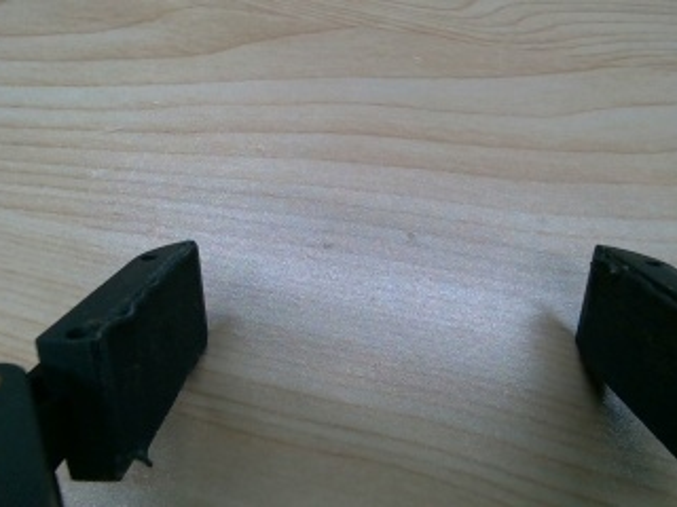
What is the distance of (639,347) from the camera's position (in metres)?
0.073

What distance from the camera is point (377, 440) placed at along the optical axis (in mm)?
91

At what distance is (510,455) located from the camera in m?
0.089

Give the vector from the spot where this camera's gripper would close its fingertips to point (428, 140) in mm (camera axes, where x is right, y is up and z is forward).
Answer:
(12, 37, 13)

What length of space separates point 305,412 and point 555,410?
0.167 ft

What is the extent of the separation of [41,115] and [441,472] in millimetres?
139

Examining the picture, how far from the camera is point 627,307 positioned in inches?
2.95

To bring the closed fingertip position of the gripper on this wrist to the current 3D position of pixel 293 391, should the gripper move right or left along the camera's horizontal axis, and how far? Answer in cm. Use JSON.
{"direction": "left", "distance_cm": 2.2}

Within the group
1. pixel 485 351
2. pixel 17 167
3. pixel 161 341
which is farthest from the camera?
pixel 17 167

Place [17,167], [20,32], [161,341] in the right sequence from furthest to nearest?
[20,32]
[17,167]
[161,341]

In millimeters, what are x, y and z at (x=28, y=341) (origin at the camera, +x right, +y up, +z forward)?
(-67, -19, 101)

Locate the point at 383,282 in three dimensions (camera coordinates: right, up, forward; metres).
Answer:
(0.011, -0.007, 0.106)

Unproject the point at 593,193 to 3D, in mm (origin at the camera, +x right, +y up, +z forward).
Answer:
(66, 16, 116)

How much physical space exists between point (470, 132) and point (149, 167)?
8.7 cm

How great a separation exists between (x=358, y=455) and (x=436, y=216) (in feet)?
0.191

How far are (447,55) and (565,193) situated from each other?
2.24 inches

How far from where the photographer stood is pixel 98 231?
0.375 feet

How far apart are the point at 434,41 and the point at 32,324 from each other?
0.134m

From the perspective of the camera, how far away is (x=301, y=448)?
9.0 cm

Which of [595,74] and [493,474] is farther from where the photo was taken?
[595,74]

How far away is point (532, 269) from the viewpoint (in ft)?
0.350

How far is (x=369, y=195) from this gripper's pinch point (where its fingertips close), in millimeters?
22

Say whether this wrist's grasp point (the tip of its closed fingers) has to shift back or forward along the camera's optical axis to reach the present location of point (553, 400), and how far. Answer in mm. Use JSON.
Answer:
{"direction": "back", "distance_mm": 19}

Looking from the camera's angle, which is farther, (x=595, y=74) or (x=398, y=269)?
(x=595, y=74)

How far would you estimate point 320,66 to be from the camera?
0.139 m

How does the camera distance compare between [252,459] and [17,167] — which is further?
[17,167]

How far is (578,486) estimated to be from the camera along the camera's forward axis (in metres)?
0.086
